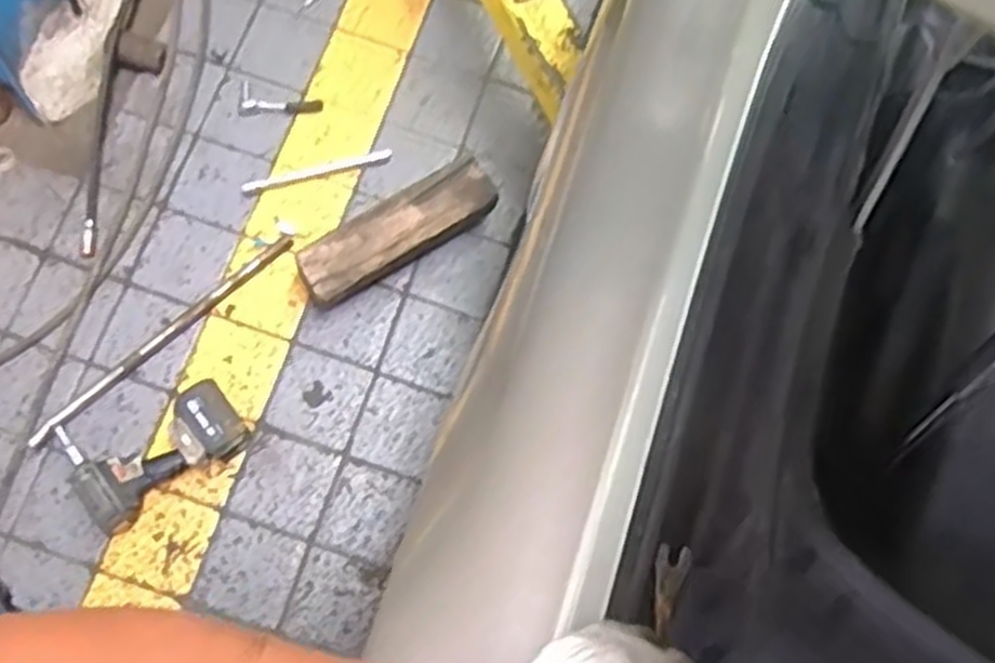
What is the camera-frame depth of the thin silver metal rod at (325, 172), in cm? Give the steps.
Opposite edges: (241, 189), (392, 154)
Actual size parallel to the image plane ≈ 28.1 cm
Size in the image = √((392 − 241)² + (189 − 154)²) = 155 px
Focal length ≈ 870 px
Distance from the camera = focal length × actual size ÷ size in the image = 870 × 28.1 ÷ 155 = 157.7 cm
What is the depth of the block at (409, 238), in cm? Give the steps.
Opposite edges: (302, 284), (491, 177)
Actual size parallel to the image plane ≈ 37.3 cm
Size in the image = √((491 − 302)² + (284 − 177)²) = 217 px
Distance from the camera = focal length × actual size ÷ size in the image = 870 × 37.3 ÷ 217 = 149.5 cm
